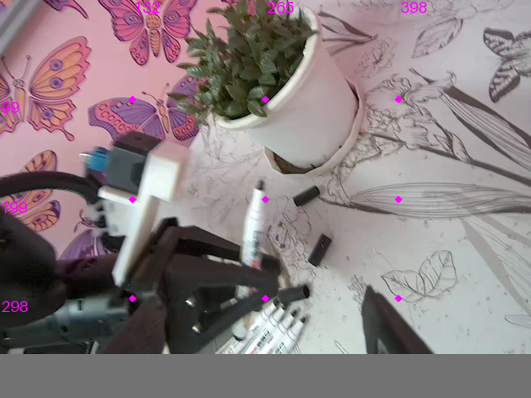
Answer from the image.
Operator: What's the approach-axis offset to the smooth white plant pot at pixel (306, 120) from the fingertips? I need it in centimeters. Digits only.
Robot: 26.0
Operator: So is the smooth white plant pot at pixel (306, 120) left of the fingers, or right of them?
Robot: right
